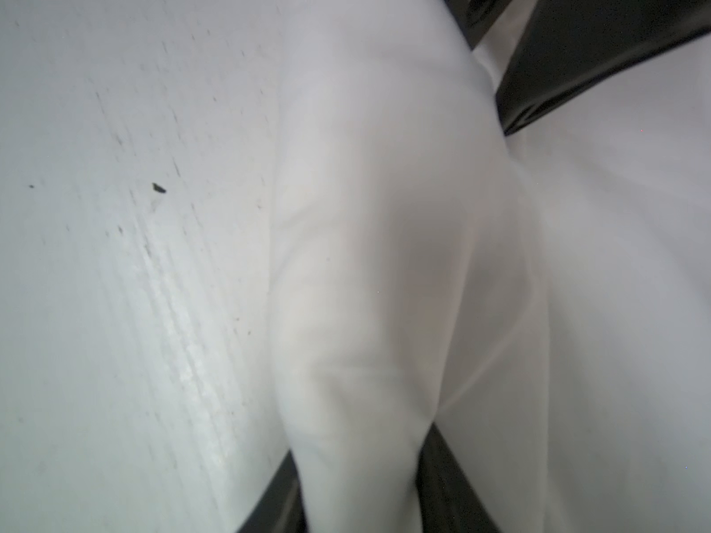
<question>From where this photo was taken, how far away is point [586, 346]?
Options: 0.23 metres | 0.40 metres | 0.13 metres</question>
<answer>0.13 metres</answer>
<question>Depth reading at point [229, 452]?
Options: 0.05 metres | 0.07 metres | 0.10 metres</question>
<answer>0.10 metres</answer>
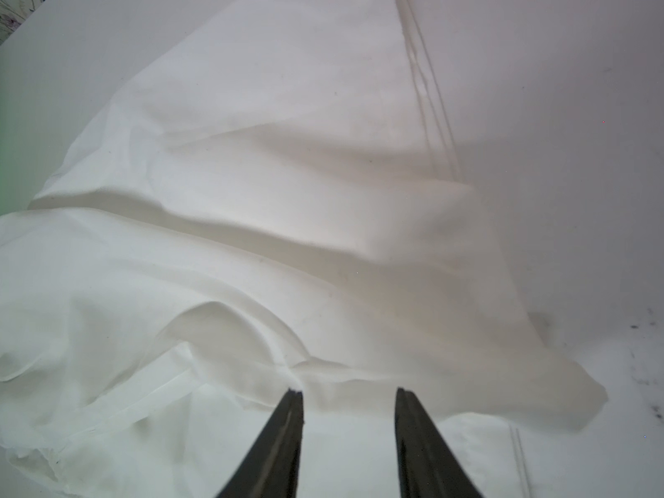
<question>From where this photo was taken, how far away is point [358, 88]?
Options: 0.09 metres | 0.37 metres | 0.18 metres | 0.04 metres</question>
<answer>0.18 metres</answer>
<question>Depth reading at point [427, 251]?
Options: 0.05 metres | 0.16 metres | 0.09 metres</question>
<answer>0.16 metres</answer>
